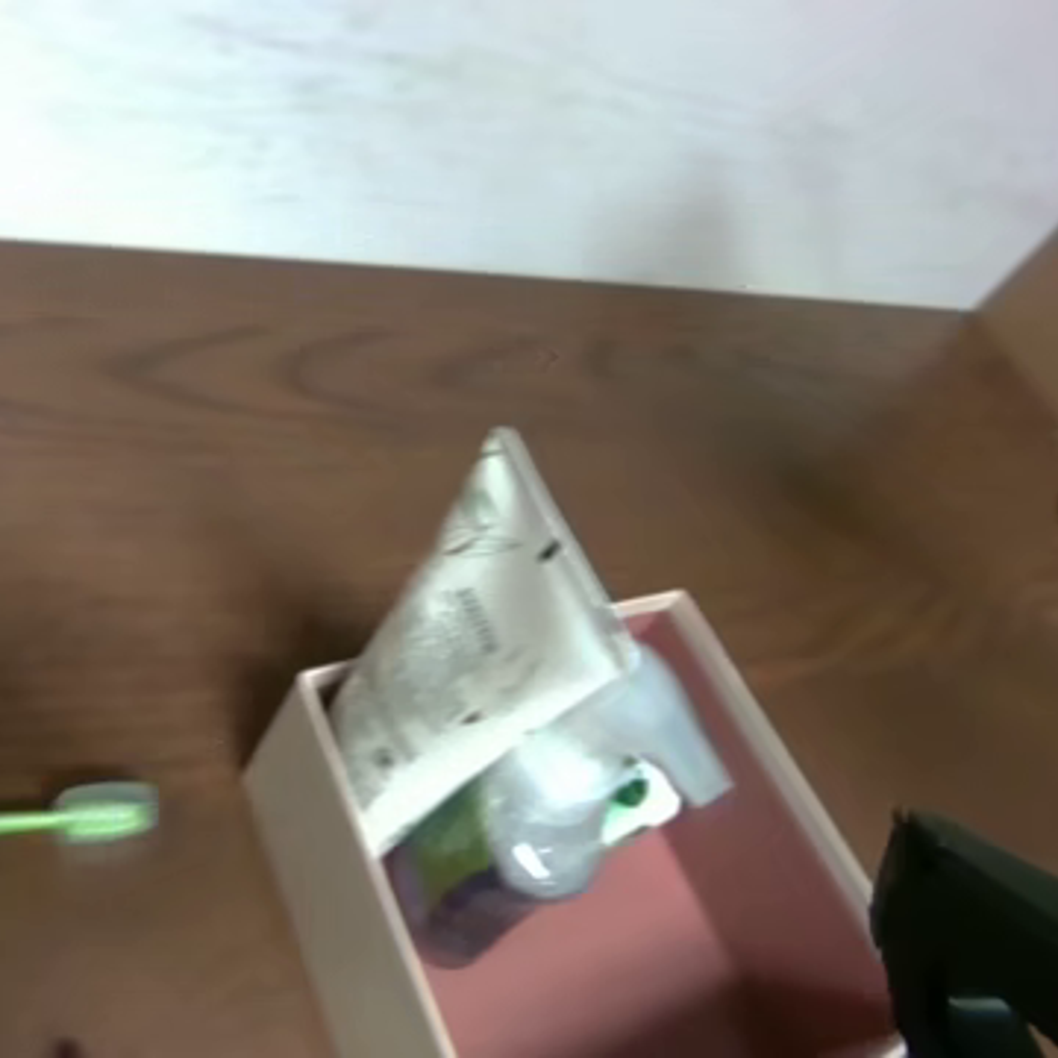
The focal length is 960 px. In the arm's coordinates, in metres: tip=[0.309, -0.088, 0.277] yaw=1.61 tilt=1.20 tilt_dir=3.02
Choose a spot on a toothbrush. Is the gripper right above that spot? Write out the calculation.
Toothbrush: at (104, 809)
Where the gripper would land: below the image
Error right in the image ≈ -0.012 m
Error up in the image ≈ 0.116 m
Image right, in the arm's axes = (cos(yaw), sin(yaw)) = (cos(1.61), sin(1.61)) = (-0.039, 0.999)
Image up, in the arm's axes = (-sin(yaw), cos(yaw)) = (-0.999, -0.039)
Move = error right × image right + error up × image up = -0.012 × (-0.039, 0.999) + 0.116 × (-0.999, -0.039) = (-0.115, -0.017) m
Goal = tip + move = (0.309, -0.088) + (-0.115, -0.017) = (0.194, -0.105) m
Length of the move = √((-0.115)² + (-0.017)²) = 0.116 m
Lined up (within 0.02 m)? 0.116 ≥ 0.02, so no
